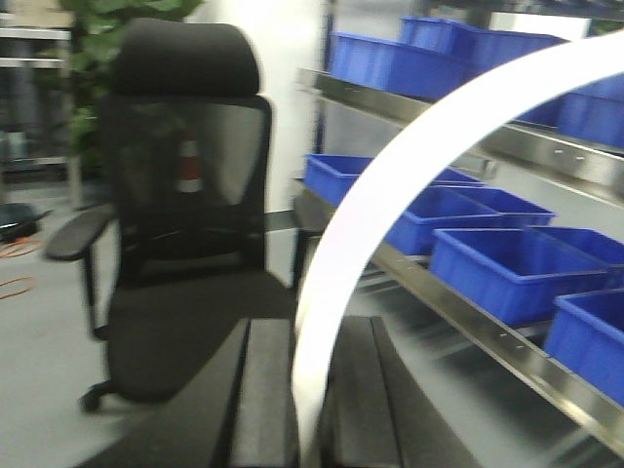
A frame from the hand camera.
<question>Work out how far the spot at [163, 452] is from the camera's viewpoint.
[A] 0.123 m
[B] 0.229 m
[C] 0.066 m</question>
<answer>[C]</answer>
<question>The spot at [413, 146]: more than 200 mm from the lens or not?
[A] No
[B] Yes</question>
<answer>[A]</answer>
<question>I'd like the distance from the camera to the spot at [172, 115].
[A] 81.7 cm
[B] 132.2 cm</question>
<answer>[B]</answer>
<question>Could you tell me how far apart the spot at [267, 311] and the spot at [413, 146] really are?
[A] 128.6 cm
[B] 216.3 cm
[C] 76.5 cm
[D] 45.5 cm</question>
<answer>[A]</answer>
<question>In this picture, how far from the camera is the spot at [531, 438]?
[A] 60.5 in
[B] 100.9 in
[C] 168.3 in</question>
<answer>[A]</answer>
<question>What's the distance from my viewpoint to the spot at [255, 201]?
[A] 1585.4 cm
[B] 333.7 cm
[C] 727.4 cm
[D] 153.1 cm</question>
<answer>[D]</answer>
